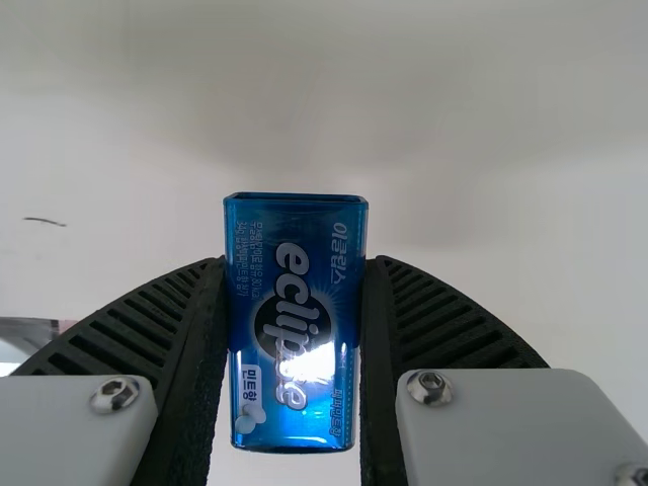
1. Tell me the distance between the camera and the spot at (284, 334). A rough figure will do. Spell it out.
Eleven centimetres
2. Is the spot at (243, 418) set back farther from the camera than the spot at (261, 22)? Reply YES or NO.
NO
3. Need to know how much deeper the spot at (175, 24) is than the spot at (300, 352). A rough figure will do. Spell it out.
Eight centimetres
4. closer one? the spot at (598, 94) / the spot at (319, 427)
The spot at (319, 427)
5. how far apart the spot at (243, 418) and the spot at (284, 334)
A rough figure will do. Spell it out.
Three centimetres
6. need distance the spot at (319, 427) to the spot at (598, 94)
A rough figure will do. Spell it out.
Nineteen centimetres
